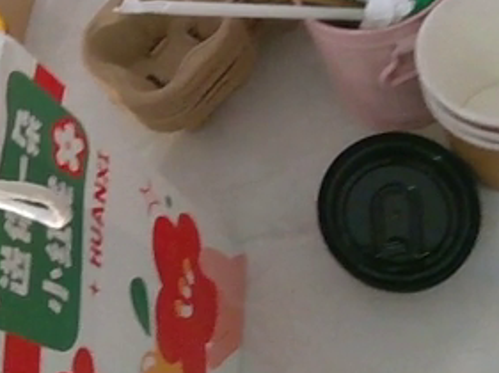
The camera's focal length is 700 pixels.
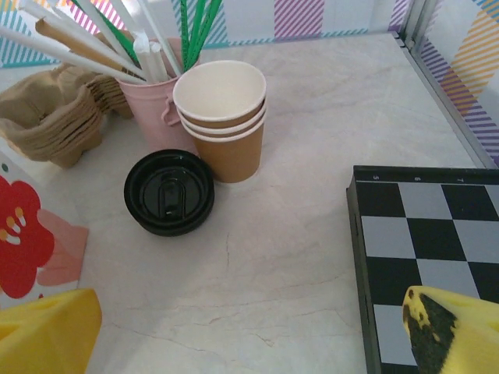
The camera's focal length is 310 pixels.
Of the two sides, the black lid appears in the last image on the left.
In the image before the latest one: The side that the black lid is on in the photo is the right.
